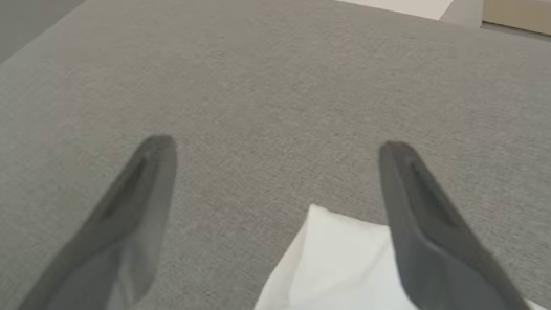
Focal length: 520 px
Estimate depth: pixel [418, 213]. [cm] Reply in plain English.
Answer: It's 9.0 centimeters away.
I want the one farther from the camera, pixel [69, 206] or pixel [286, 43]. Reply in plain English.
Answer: Probably pixel [286, 43].
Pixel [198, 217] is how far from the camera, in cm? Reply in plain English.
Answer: Roughly 33.8 centimeters from the viewpoint.
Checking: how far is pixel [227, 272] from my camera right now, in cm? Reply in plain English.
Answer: That's 30.7 centimeters.
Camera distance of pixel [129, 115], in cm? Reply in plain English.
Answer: 42.5 centimeters.
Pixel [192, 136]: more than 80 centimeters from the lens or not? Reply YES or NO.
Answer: NO
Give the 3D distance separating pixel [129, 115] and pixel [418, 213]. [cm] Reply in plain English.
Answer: Straight line: 36.7 centimeters.
